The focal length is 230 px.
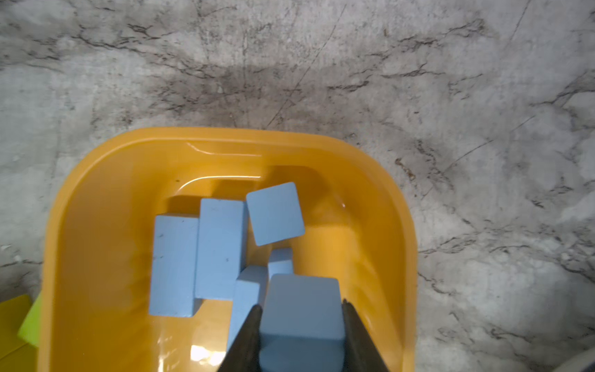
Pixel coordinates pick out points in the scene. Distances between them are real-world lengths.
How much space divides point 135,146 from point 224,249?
0.073 metres

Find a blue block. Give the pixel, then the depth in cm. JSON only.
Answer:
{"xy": [302, 327], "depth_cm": 7.6}

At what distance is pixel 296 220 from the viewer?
0.441 feet

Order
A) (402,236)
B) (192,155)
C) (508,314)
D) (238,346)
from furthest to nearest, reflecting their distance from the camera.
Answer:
1. (508,314)
2. (192,155)
3. (402,236)
4. (238,346)

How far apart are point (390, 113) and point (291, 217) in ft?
0.348

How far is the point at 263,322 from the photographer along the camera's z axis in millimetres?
77

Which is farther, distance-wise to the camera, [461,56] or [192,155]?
[461,56]

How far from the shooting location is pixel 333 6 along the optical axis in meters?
0.174

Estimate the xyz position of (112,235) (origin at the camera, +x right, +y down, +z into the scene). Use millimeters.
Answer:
(-104, 26, 133)

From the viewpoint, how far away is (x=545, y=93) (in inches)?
6.77

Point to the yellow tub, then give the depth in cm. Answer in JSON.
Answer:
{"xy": [230, 135], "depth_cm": 10.5}

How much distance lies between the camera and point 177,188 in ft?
0.545

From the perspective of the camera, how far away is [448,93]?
172 mm

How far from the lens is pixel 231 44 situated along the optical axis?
174 millimetres

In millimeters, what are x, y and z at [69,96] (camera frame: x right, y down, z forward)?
(-166, -61, 174)

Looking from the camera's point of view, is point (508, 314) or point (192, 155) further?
point (508, 314)

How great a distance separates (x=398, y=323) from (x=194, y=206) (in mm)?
142

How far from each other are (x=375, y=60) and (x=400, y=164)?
0.246 feet

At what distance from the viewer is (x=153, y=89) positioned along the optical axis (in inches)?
6.83
